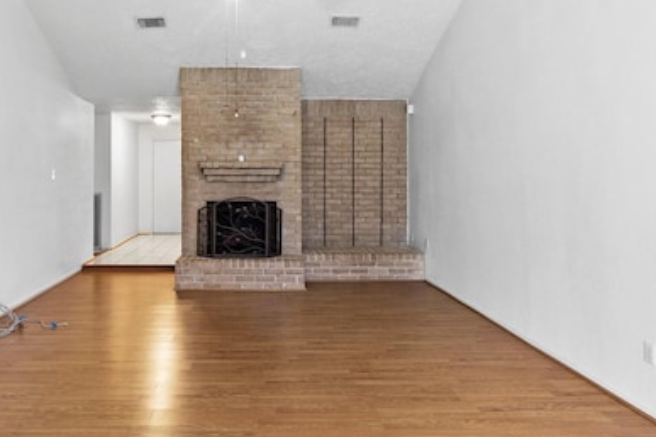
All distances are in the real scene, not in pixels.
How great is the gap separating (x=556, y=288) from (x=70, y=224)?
5500 mm

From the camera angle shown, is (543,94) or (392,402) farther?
(543,94)

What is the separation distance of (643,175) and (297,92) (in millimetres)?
4330

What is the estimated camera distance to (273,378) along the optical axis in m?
3.69

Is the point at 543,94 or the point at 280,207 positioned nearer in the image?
the point at 543,94

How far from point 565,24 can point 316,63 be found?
11.0 feet

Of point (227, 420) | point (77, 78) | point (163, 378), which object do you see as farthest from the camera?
point (77, 78)

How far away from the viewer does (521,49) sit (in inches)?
179

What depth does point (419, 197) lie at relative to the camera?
745 centimetres

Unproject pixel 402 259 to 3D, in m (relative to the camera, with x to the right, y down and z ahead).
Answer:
(0.85, 0.48, 7.27)

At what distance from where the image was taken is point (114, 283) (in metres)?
6.70

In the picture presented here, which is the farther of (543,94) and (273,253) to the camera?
(273,253)

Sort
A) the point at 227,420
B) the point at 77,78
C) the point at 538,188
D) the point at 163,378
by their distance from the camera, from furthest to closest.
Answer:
the point at 77,78 → the point at 538,188 → the point at 163,378 → the point at 227,420

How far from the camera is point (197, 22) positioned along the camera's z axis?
19.3 ft

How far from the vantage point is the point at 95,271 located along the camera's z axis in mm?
7443

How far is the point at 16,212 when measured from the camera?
17.3ft

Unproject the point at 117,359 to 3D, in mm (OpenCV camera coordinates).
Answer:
(-1414, 948, 3975)

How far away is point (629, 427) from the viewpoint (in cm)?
317

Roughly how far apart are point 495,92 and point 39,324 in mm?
4204

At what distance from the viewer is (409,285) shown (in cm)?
696

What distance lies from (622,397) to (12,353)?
3775 mm

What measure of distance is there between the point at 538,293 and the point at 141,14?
14.2 feet

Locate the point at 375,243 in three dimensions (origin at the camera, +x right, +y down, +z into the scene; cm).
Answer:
(59, 31, 799)
